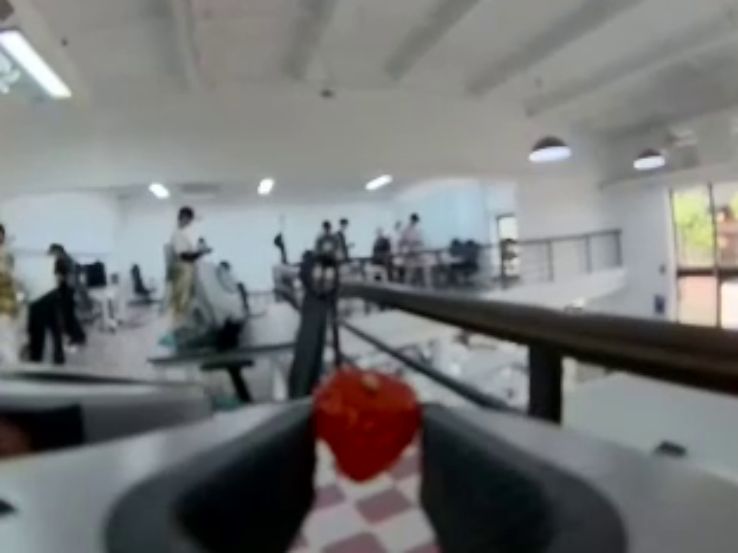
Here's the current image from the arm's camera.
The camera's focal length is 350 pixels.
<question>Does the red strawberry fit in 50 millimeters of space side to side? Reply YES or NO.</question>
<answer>YES.</answer>
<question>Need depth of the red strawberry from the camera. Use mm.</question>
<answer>80</answer>
